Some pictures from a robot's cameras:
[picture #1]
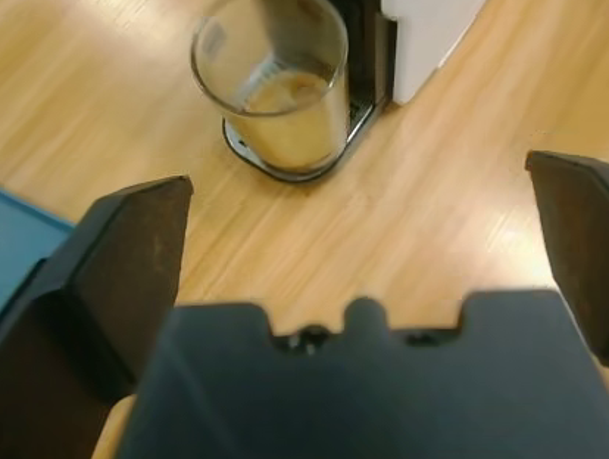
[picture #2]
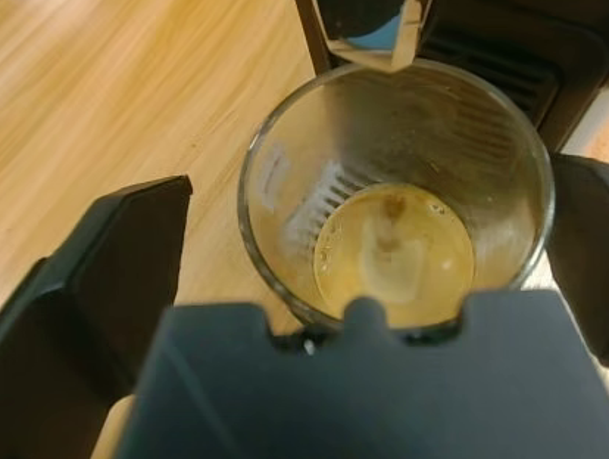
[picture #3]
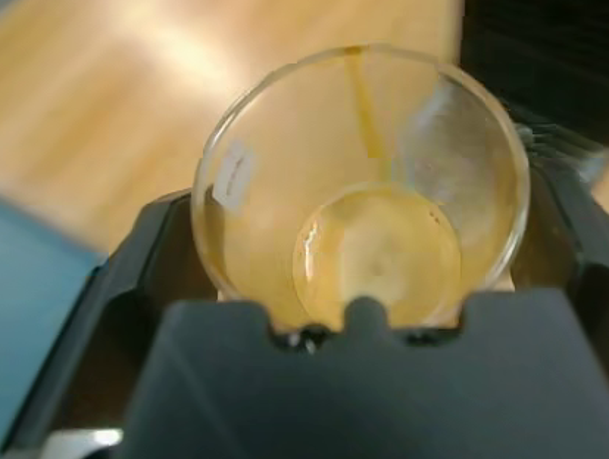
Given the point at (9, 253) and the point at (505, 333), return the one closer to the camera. point at (505, 333)
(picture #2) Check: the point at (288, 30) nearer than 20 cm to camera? No.
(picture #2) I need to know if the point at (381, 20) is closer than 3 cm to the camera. No.
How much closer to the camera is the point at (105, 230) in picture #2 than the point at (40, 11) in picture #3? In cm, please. 25.0
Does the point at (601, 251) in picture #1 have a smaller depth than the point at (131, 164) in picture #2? Yes.
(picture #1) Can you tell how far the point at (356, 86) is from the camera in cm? 26.8
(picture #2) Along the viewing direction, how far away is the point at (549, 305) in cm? 5.4
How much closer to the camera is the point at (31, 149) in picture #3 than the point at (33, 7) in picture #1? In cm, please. 7.7
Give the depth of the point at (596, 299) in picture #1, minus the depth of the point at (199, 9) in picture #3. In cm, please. -22.1
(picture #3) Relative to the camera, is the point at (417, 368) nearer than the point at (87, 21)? Yes.
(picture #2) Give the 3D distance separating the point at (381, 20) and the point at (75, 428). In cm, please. 8.8
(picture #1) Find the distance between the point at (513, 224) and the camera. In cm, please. 26.9
